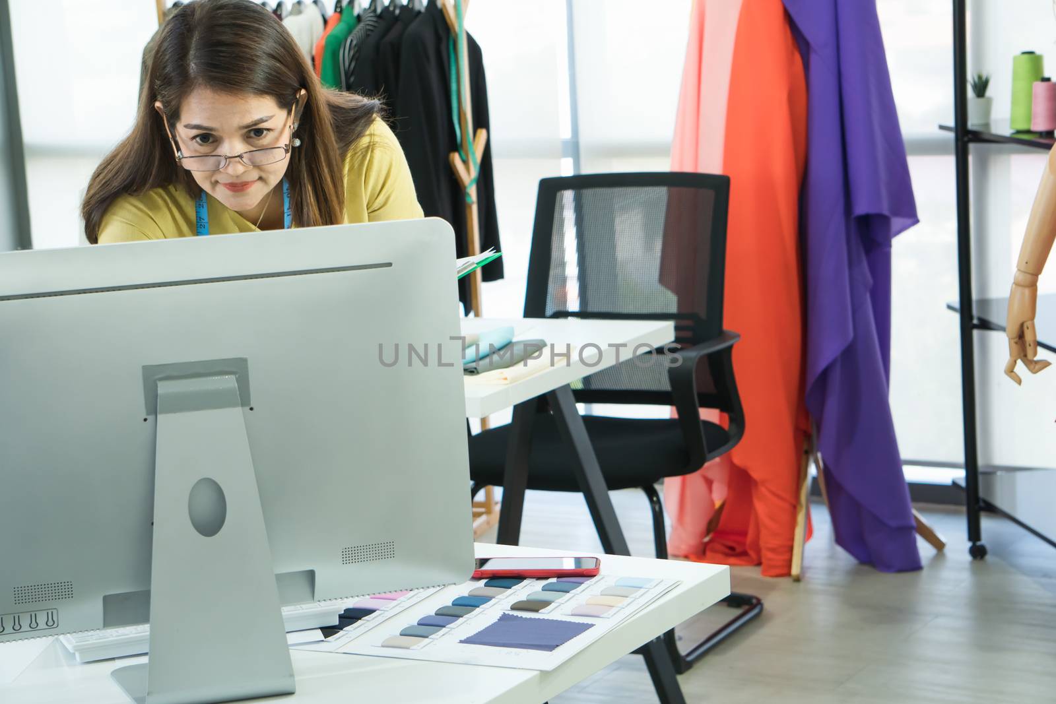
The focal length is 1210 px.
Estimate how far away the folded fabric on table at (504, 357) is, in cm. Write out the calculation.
Endpoints: (465, 372), (545, 341)
Actual span ≈ 16.0 cm
Span in the image = √((545 - 465)² + (372 - 341)²) = 86 px
Distance = focal length · actual span / span in the image = 1210 · 16.0 / 86 = 225.1 cm
